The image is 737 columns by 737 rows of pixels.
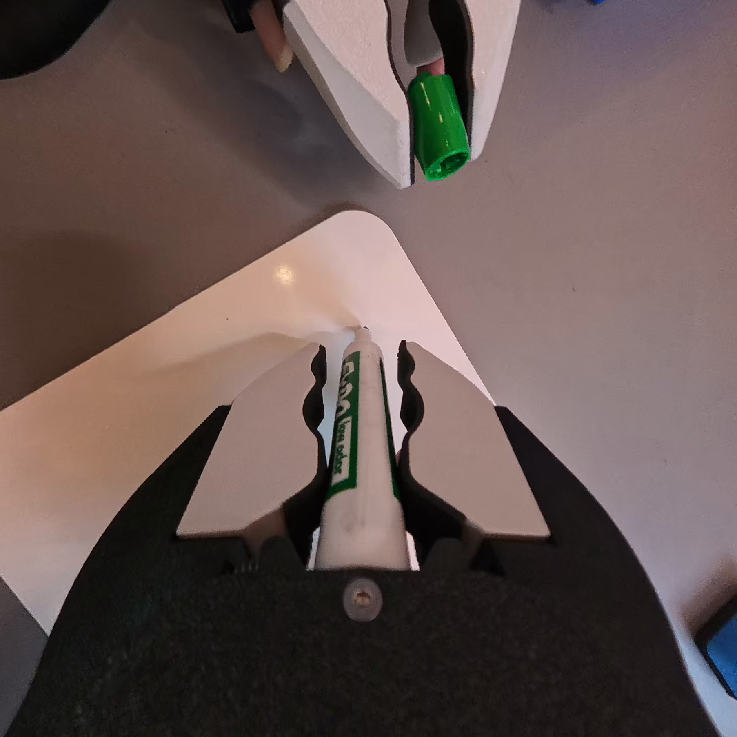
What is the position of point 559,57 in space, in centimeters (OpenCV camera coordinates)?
(10.5, -17.2, 18.3)

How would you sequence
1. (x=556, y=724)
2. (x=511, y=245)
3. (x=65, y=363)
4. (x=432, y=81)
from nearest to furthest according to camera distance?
(x=556, y=724) → (x=432, y=81) → (x=65, y=363) → (x=511, y=245)

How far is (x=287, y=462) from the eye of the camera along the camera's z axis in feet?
0.250

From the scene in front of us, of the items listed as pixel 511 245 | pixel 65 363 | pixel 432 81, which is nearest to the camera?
pixel 432 81

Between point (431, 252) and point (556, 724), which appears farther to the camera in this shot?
point (431, 252)

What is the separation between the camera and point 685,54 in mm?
195

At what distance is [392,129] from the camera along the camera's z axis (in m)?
0.102

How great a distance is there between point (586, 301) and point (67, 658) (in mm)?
230

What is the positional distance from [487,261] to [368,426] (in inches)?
5.20

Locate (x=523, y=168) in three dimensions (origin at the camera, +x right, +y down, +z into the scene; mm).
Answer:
(84, -109, 180)

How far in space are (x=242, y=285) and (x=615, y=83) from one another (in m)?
0.236

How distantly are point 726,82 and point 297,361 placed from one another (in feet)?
0.996

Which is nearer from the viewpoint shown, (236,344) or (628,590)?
(628,590)

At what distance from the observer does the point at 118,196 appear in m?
0.148

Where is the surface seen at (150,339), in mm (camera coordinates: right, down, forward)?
(-101, -14, 150)

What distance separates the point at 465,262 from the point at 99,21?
20.2 centimetres

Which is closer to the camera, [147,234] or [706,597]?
[147,234]

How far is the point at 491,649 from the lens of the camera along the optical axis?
0.045m

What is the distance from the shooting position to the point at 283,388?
3.94 inches

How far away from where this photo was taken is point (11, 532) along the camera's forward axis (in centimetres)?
14.1

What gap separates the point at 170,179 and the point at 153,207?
0.62 inches

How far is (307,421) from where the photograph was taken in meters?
0.095

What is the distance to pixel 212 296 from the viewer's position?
15.4cm
